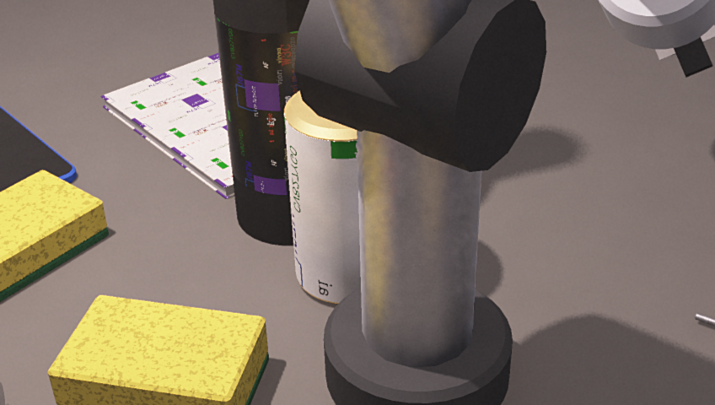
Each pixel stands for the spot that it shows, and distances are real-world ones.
Measured point to point, the spot at (393,345) and the spot at (488,257) are 6.0 inches apart.
In this image, the depth of the spot at (686,191) is roughly 27.7 inches.
The distance of the spot at (303,106) from the spot at (161,186) is about 7.7 inches.
Along the camera's viewing axis, the spot at (393,345) is 20.3 inches out.
